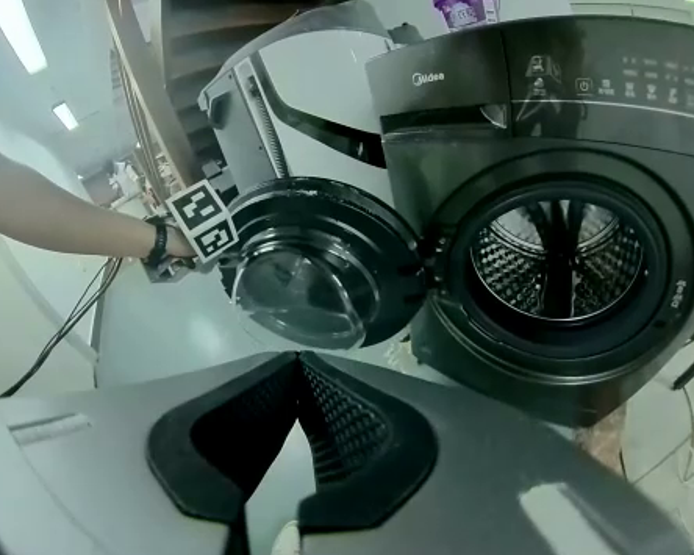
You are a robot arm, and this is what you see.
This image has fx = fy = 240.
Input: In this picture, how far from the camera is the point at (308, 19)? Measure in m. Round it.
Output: 0.38m
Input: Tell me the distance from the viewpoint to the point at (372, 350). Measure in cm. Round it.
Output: 90cm
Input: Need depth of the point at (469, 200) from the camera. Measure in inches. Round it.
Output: 14in
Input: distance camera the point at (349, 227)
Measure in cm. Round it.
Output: 38cm
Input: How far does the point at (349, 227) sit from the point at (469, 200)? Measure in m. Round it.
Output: 0.19m
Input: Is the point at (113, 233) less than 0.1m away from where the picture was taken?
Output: No
